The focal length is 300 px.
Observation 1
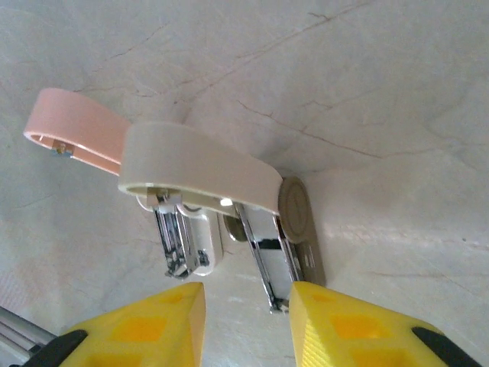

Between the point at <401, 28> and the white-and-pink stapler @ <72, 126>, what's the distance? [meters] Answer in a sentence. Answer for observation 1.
distance from the point at <401, 28> to the white-and-pink stapler @ <72, 126> is roughly 0.105 m

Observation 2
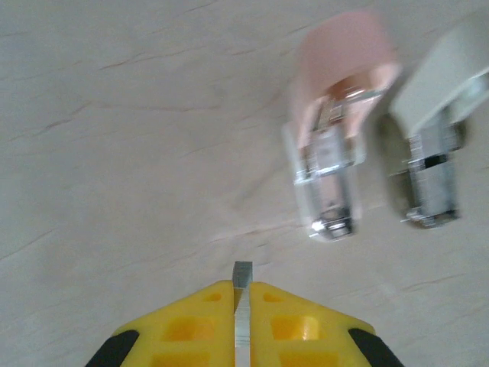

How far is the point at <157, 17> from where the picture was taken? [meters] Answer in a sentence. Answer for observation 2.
Seen from the camera, the point at <157, 17> lies at a depth of 0.128 m.

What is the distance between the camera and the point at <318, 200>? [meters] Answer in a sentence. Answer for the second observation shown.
Measured from the camera, the point at <318, 200> is 0.155 m away.

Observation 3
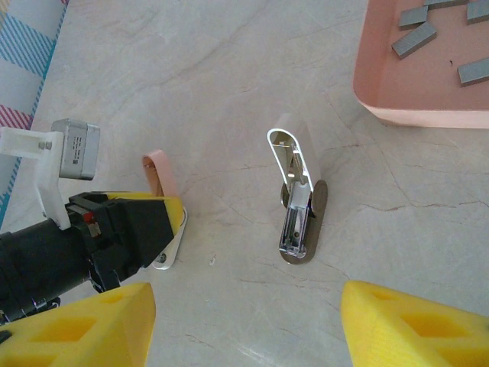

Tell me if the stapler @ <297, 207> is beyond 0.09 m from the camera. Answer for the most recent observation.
yes

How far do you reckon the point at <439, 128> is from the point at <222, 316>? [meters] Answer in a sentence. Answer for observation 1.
The point at <439, 128> and the point at <222, 316> are 0.149 m apart.

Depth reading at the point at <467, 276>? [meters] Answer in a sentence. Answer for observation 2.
The camera's distance to the point at <467, 276> comes out to 0.172 m.

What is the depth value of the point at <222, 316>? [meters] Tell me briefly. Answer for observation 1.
The point at <222, 316> sits 0.180 m from the camera.

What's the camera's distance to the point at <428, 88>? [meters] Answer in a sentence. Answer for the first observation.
The camera's distance to the point at <428, 88> comes out to 0.094 m.

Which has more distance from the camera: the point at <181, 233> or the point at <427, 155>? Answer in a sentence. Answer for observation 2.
From the camera's viewpoint, the farther of the point at <427, 155> and the point at <181, 233> is the point at <181, 233>.

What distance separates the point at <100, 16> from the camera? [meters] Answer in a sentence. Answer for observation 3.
As far as I can tell, the point at <100, 16> is 0.519 m from the camera.

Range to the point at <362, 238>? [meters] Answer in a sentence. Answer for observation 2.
Measured from the camera, the point at <362, 238> is 0.163 m away.

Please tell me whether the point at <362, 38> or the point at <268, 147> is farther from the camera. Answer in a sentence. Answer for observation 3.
From the camera's viewpoint, the farther of the point at <362, 38> and the point at <268, 147> is the point at <268, 147>.

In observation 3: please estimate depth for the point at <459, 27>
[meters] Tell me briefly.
The depth at the point at <459, 27> is 0.202 m.

